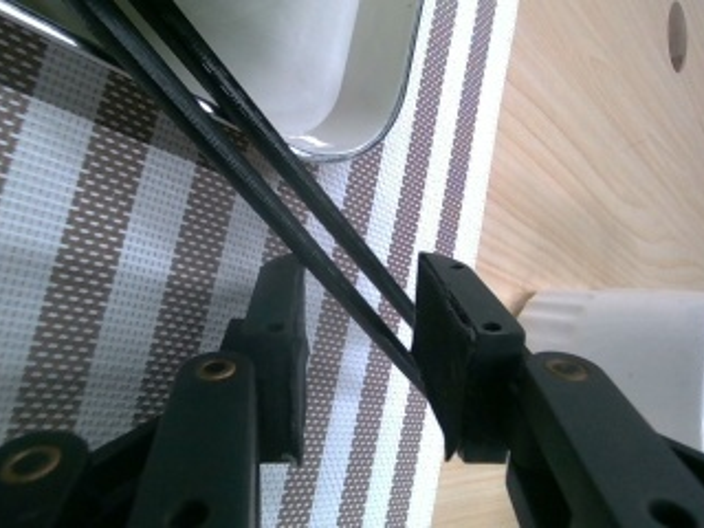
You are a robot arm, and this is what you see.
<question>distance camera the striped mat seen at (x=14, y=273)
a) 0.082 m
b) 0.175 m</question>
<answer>a</answer>
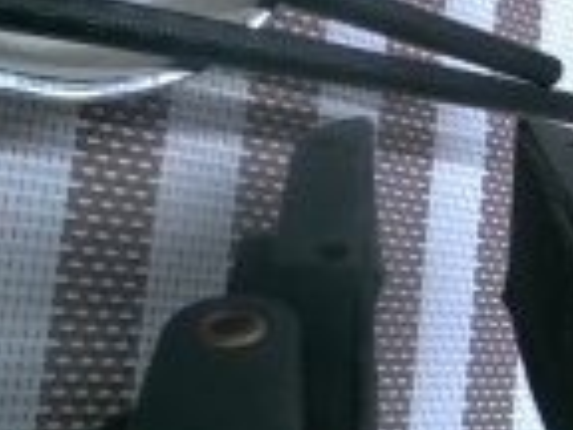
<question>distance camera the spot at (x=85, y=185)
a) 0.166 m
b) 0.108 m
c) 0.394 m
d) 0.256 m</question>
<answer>b</answer>
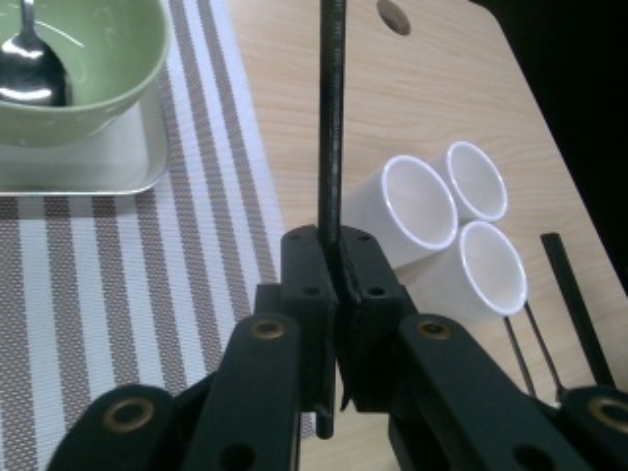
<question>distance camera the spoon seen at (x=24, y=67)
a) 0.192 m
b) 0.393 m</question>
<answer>a</answer>
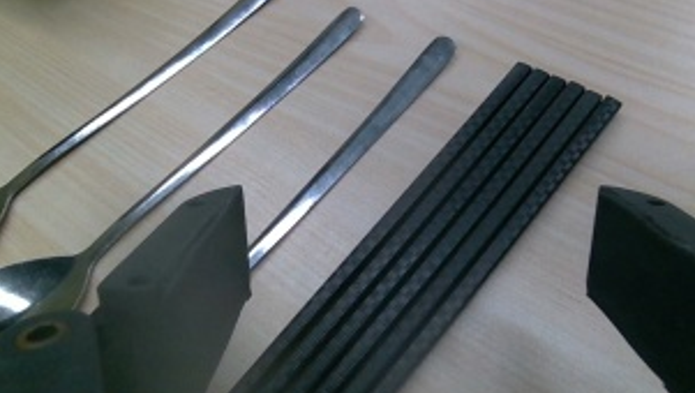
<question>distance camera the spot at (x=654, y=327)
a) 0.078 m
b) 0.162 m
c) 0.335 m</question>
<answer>a</answer>
